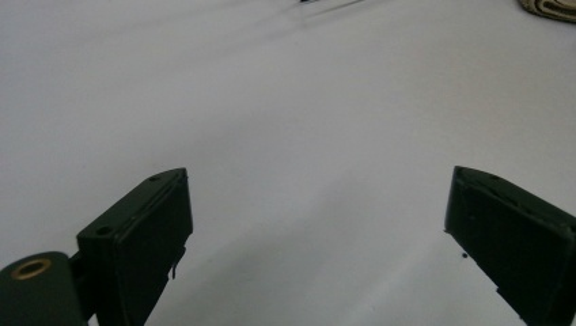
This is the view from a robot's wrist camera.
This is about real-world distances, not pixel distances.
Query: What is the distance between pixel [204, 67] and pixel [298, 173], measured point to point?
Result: 109mm
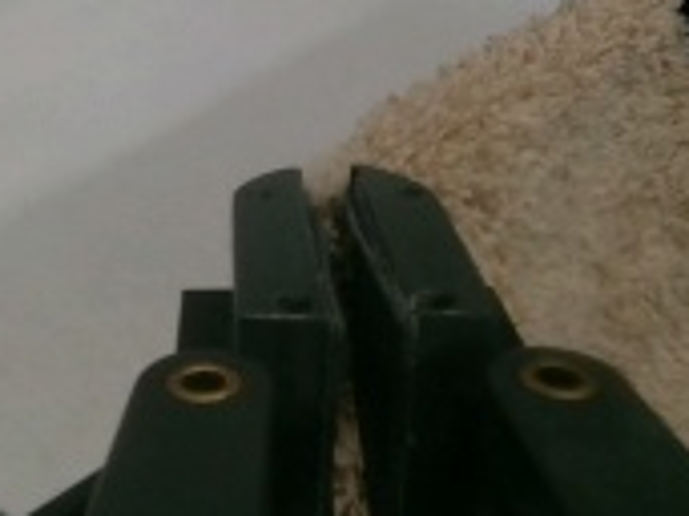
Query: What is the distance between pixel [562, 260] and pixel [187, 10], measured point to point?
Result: 131mm
